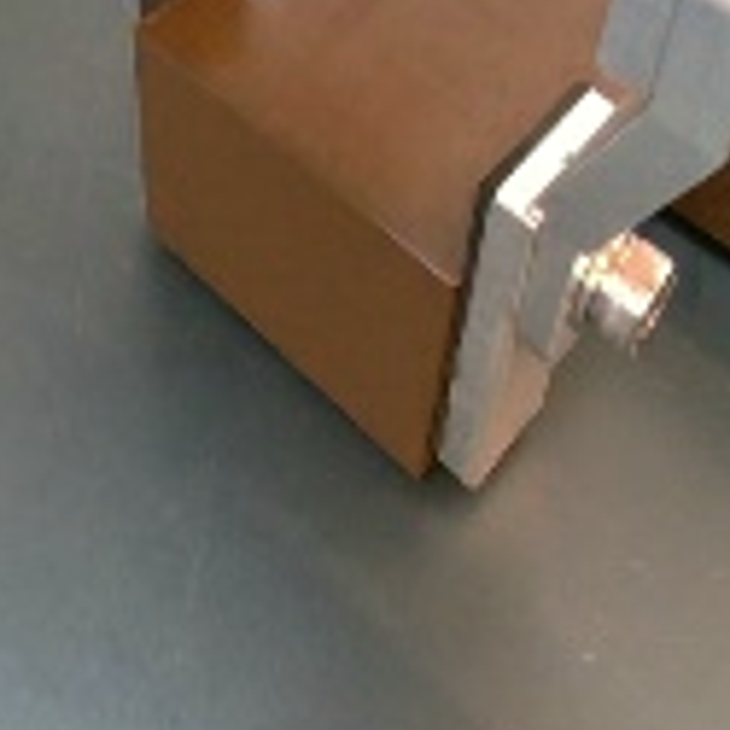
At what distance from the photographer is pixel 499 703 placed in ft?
0.399

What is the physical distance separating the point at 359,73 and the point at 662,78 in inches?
2.25

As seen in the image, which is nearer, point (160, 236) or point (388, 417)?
point (388, 417)

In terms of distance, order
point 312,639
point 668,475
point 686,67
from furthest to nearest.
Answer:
point 668,475, point 312,639, point 686,67

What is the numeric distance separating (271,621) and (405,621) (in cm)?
1.9

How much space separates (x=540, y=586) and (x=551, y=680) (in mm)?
11

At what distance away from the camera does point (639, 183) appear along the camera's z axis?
0.108 metres

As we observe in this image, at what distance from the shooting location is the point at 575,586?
0.133m

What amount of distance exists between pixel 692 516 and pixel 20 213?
0.391ft

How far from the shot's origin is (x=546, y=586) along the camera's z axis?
132 millimetres

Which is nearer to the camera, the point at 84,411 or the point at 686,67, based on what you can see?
the point at 686,67

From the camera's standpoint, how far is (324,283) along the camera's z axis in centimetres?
14.2

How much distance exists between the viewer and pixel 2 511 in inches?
5.04

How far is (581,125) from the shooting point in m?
0.122

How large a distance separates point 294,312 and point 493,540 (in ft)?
0.136

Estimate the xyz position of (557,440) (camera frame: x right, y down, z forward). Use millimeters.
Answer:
(30, 9, 147)

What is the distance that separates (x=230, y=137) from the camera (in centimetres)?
14.4

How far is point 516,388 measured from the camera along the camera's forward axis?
5.30 inches

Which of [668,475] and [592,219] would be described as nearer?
[592,219]

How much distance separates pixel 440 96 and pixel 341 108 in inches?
0.63

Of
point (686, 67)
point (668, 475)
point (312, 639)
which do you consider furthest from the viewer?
point (668, 475)

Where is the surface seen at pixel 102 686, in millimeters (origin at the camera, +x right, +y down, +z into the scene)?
(-35, 32, 116)

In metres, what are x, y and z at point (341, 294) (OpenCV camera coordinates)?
(-0.004, -0.008, 0.140)
